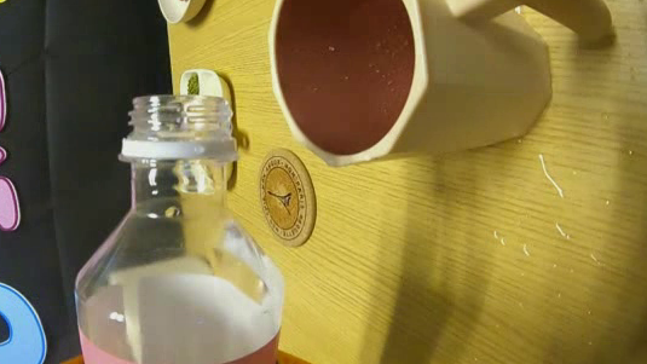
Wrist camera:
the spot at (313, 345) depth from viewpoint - 0.370 metres
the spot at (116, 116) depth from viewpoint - 0.672 metres
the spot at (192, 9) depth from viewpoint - 0.458 metres
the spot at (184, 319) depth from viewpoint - 0.088 metres
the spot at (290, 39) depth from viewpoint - 0.169 metres
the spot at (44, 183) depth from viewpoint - 0.602 metres
